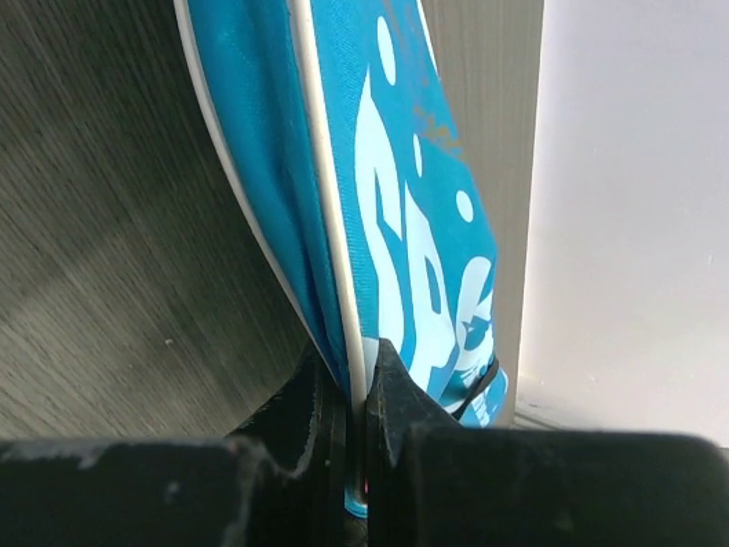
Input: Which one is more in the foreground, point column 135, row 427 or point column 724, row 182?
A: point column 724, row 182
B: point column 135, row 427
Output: B
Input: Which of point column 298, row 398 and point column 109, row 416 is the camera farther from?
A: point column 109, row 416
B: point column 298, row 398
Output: A
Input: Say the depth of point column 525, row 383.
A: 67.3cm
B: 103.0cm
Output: B
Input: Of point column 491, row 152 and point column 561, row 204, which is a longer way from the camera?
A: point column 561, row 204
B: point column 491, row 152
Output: A
